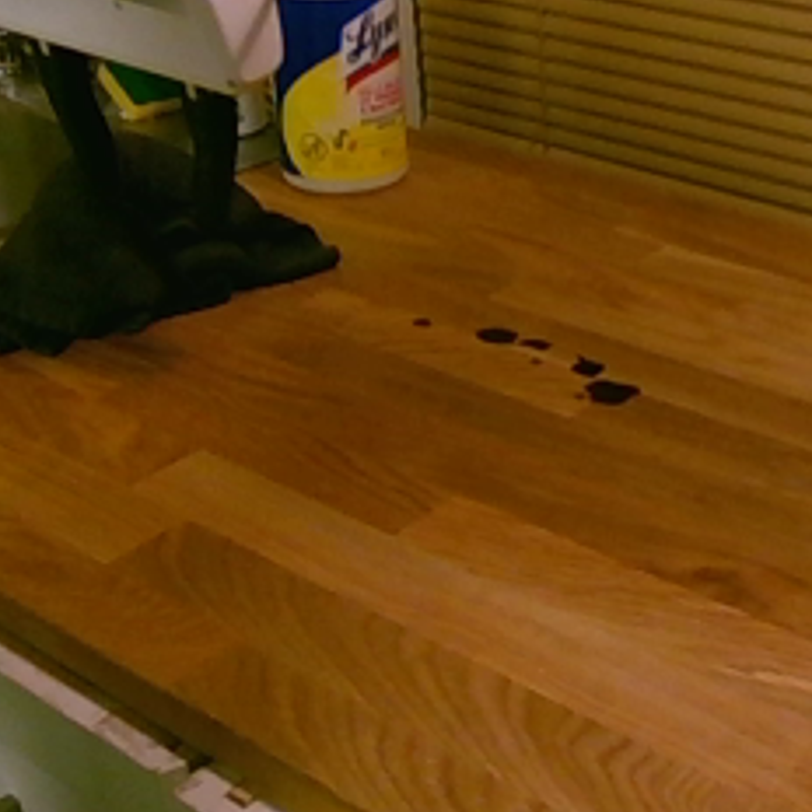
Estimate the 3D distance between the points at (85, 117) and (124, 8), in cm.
10.2
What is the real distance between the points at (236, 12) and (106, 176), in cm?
18.8
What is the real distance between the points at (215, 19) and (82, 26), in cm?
10.6
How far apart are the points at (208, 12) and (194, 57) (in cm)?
3.6
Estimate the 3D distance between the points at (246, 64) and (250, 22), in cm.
2.0
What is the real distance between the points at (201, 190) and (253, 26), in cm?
11.6
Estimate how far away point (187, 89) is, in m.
0.725
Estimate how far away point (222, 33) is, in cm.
67.4
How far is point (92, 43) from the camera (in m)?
0.733
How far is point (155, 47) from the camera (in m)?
0.709
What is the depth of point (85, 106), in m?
0.784
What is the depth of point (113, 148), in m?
0.811
